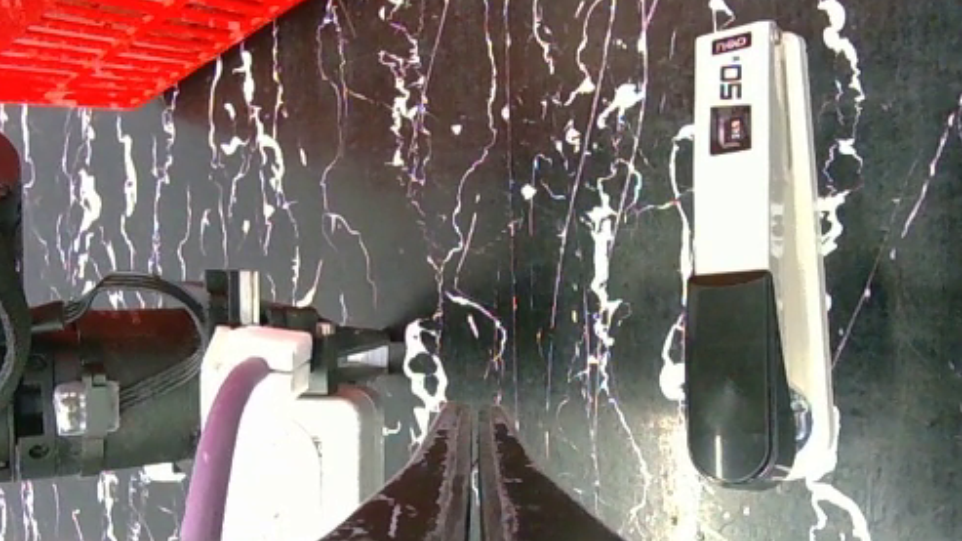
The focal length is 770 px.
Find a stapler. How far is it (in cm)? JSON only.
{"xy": [761, 415], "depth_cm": 21.9}
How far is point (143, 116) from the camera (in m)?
0.49
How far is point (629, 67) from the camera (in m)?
0.30
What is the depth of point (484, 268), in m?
0.34
